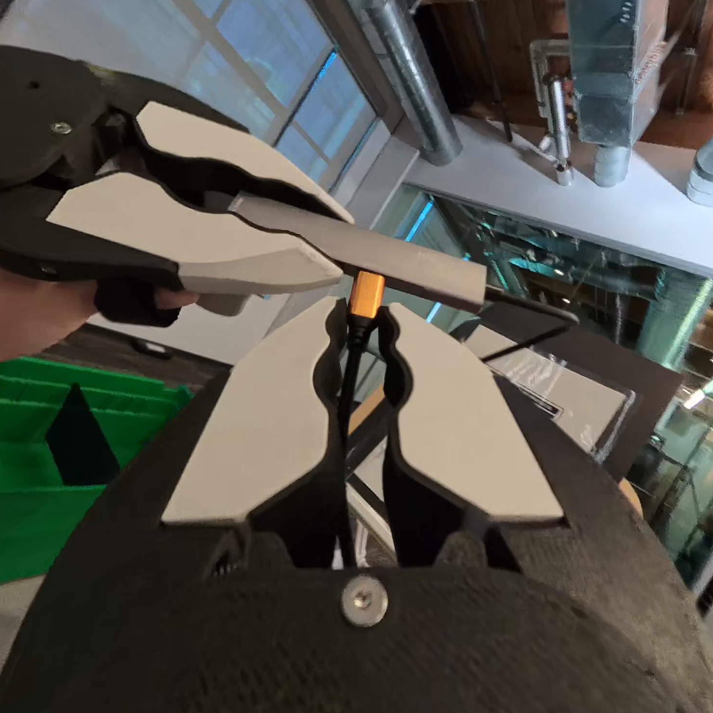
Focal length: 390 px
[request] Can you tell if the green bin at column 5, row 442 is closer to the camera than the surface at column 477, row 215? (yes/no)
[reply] Yes
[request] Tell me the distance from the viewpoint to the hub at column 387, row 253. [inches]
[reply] 5.9 in
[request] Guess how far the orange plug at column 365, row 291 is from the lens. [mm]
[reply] 140 mm
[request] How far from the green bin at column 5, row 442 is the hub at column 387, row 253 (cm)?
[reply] 52.5 cm
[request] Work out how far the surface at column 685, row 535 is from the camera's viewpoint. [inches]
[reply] 158.2 in
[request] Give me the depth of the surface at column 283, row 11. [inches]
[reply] 101.8 in
